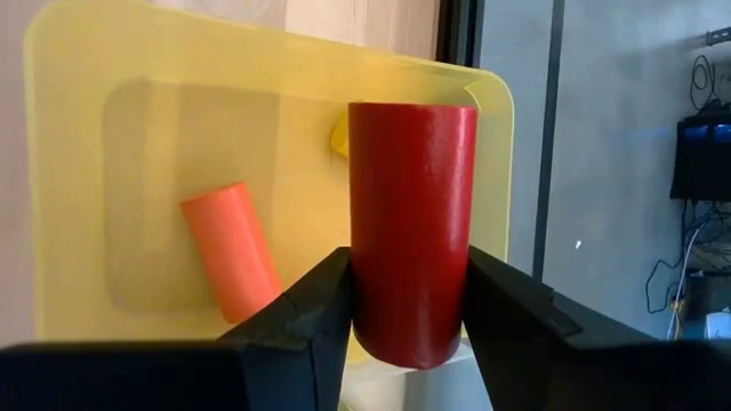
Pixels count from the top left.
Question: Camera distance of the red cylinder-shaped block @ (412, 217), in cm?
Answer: The red cylinder-shaped block @ (412, 217) sits about 8.0 centimetres away.

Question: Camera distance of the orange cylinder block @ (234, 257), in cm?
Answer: The orange cylinder block @ (234, 257) sits about 16.0 centimetres away.

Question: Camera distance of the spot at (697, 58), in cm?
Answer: The spot at (697, 58) sits about 220.0 centimetres away.

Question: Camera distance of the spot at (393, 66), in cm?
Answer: The spot at (393, 66) sits about 16.7 centimetres away.

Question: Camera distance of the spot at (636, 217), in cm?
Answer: The spot at (636, 217) sits about 200.0 centimetres away.

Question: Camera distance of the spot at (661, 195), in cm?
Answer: The spot at (661, 195) sits about 210.9 centimetres away.

